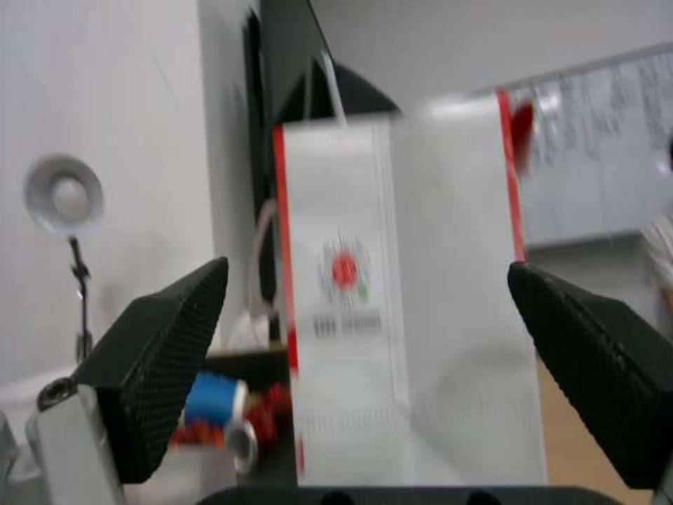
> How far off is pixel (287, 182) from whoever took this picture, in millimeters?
295 millimeters.
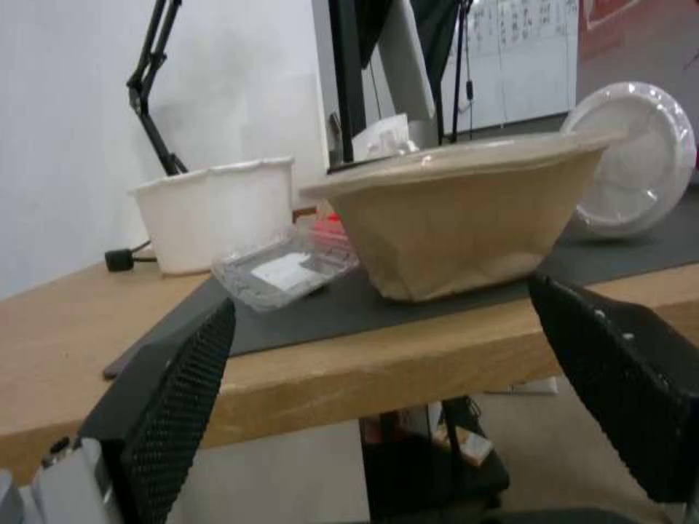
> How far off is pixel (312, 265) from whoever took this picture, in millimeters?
337 millimeters.
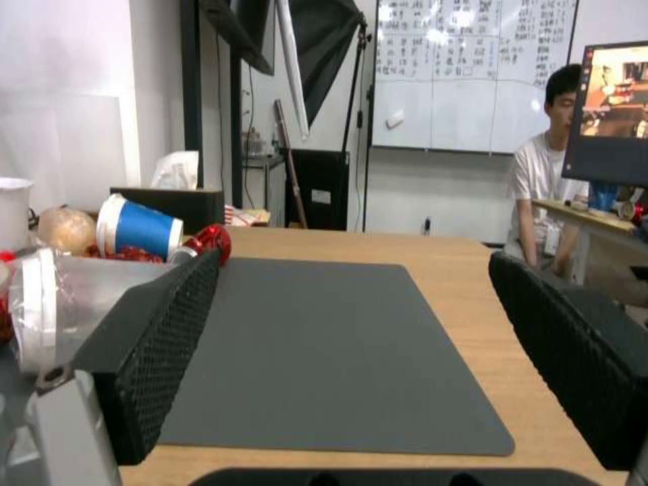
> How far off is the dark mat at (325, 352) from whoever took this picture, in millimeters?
375 millimeters.
